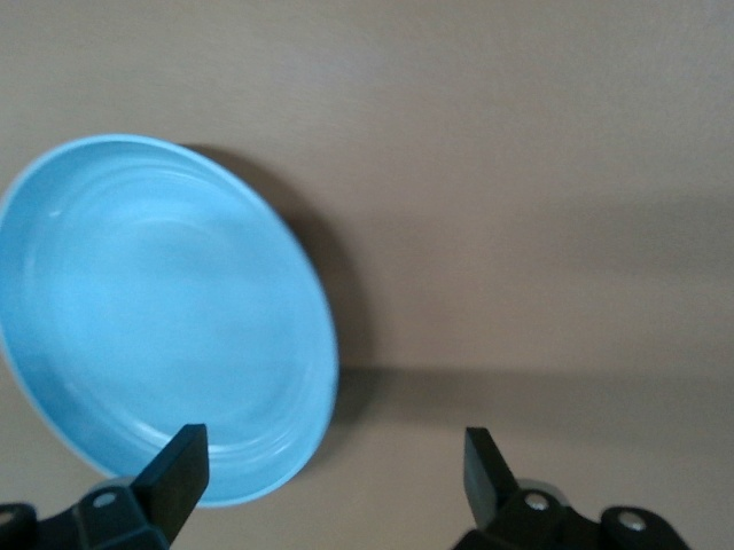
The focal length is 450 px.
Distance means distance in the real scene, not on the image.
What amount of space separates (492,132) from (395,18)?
0.200ft

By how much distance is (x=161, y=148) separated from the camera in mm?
195

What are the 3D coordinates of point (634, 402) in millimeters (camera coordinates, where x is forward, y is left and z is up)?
(200, -120, -57)

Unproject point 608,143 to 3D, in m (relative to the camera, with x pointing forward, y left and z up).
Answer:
(0.174, -0.094, 0.053)

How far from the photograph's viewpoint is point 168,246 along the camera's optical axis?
22.9 cm

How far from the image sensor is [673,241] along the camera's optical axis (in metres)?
0.178

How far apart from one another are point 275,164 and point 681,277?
18.3cm

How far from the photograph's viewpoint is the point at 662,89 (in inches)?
6.49

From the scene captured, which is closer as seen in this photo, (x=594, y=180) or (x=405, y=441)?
(x=594, y=180)

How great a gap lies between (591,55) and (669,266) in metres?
0.090

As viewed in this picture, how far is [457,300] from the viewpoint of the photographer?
0.206 m

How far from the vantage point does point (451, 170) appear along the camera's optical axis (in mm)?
191

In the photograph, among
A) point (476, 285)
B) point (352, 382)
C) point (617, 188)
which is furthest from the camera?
point (352, 382)

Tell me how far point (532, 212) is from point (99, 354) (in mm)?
251

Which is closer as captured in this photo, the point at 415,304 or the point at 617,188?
the point at 617,188

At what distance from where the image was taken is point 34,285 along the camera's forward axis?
0.820 ft

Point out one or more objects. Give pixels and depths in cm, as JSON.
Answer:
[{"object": "blue plate", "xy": [150, 322], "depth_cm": 24.5}]

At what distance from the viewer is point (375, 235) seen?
0.207m
